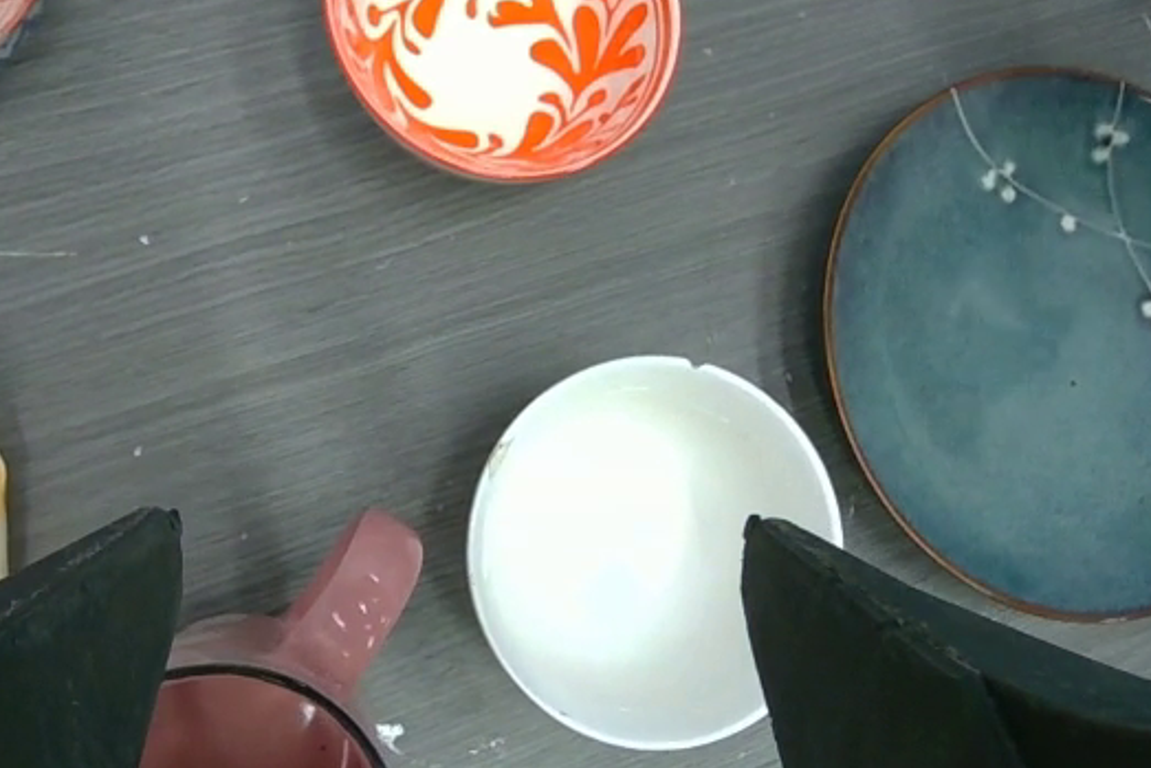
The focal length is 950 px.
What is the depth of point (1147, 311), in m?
0.385
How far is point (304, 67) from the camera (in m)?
0.342
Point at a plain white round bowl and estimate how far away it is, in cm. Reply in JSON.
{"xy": [652, 450], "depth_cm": 31.1}
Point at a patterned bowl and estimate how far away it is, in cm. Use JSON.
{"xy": [505, 9], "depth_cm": 33.9}
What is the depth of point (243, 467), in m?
0.325
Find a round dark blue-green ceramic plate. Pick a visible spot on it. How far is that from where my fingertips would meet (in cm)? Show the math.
Where the fingertips would meet: at (458, 527), depth ~ 14.9 cm
Round dark blue-green ceramic plate: at (1075, 339), depth ~ 38.1 cm
Forward = object depth - fingertip depth = 38.1 - 14.9 = 23.2 cm
Right of the fingertips ~ 24.5 cm
Down from the fingertips ~ -4.8 cm
Total distance = sqrt(forward**2 + right**2 + down**2) = sqrt(23.2**2 + 24.5**2 + (-4.8)**2) = 34.1 cm
